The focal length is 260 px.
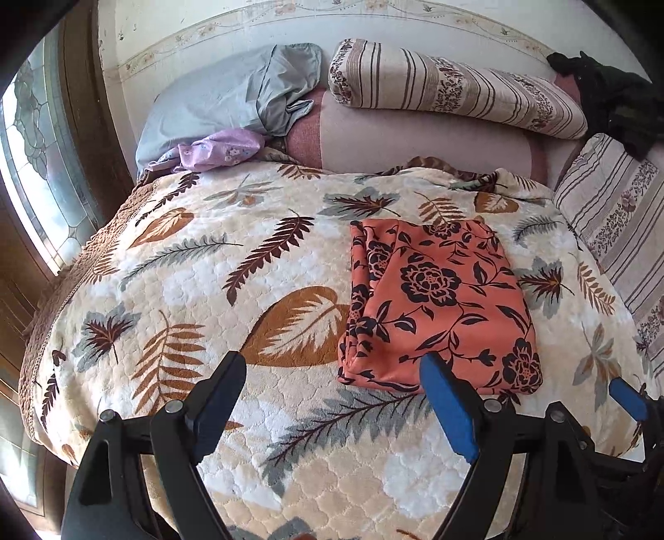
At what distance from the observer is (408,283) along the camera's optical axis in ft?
0.924

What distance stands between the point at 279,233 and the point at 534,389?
0.437m

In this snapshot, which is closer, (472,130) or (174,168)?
(472,130)

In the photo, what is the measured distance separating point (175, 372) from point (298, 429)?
15.5 centimetres

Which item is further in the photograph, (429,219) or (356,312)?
(429,219)

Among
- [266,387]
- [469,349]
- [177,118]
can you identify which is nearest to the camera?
[469,349]

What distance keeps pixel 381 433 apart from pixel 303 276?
227mm

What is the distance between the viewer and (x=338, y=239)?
40.3 centimetres

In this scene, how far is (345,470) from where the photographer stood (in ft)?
0.604

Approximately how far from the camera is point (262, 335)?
11.44 inches

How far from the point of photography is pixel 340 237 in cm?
40.5

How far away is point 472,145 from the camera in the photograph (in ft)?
1.699

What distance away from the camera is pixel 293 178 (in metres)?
0.560

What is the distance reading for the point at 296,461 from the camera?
191 millimetres

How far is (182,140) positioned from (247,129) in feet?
0.682

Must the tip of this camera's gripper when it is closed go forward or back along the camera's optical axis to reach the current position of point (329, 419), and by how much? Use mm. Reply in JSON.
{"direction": "forward", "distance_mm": 90}

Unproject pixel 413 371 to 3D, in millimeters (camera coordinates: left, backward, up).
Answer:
(-72, -206, -75)

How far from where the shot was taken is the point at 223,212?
46.2cm

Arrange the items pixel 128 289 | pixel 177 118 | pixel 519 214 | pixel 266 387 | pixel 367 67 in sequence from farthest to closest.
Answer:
pixel 177 118
pixel 519 214
pixel 367 67
pixel 128 289
pixel 266 387

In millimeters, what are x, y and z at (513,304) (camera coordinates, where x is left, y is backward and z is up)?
(-220, -250, -22)

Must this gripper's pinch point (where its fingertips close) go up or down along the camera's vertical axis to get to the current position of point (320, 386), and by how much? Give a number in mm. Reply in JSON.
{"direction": "down", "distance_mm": 67}

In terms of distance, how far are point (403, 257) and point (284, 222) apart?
0.229 m

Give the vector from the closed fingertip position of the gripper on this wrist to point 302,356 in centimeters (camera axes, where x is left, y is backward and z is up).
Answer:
(3.1, -14.0, -4.3)

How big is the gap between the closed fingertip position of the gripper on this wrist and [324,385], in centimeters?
13.5

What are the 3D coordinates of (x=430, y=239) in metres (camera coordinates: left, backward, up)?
(-0.143, -0.344, 0.066)

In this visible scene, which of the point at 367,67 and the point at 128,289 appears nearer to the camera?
the point at 128,289

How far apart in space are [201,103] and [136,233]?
44.5 centimetres
